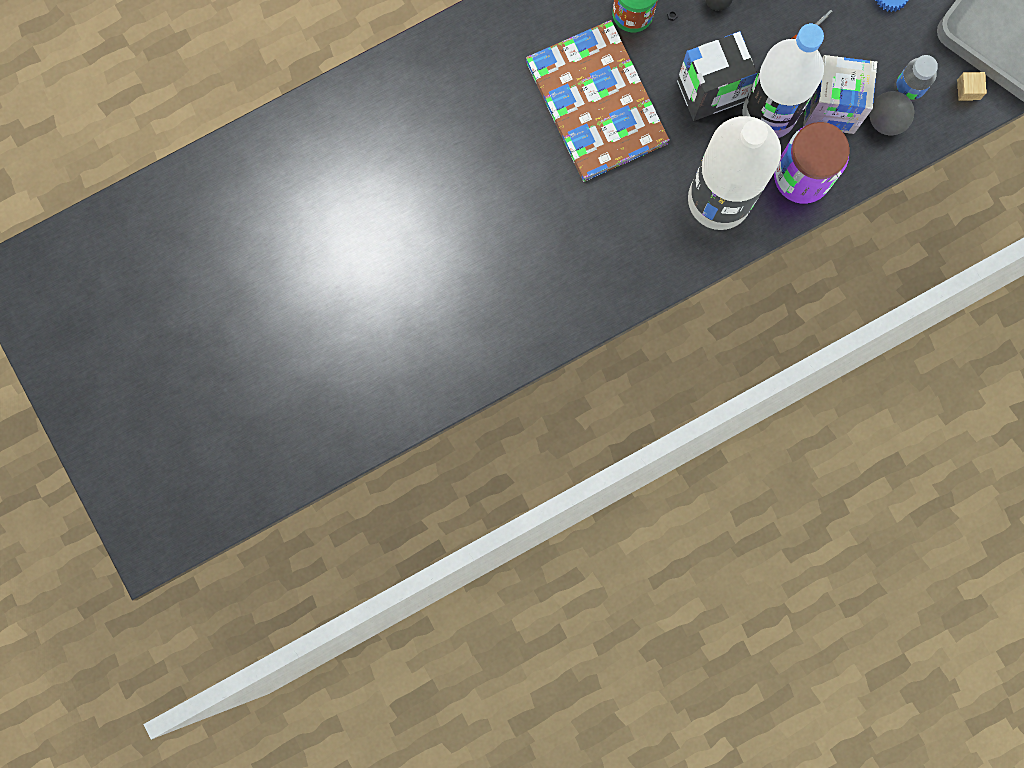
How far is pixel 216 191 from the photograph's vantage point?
218.1 cm

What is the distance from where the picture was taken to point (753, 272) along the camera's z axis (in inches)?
114.28

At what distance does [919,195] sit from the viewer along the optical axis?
9.591ft

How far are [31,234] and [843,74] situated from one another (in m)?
1.112

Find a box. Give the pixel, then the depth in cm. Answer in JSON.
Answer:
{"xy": [843, 93], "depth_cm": 208.4}

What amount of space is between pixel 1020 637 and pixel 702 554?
0.579 meters

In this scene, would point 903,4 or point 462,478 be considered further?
point 462,478

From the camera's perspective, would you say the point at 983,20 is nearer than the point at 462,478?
Yes

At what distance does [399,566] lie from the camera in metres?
2.829

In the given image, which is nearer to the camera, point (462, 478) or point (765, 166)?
point (765, 166)

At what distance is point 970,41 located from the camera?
2210 mm

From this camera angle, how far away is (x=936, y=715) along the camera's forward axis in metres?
2.796

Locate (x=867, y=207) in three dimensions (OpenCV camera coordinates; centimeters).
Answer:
(65.2, -32.4, 292.0)

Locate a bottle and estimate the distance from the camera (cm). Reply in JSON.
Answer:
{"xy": [787, 80], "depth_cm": 198.8}

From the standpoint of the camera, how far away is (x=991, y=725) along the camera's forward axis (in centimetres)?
279.4

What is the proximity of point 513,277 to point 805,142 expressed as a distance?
16.79 inches

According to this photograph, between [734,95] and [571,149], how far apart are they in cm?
23.0

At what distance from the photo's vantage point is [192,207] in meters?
2.178

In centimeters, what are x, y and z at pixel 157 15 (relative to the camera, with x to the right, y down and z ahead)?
(-66.0, -68.6, 296.6)
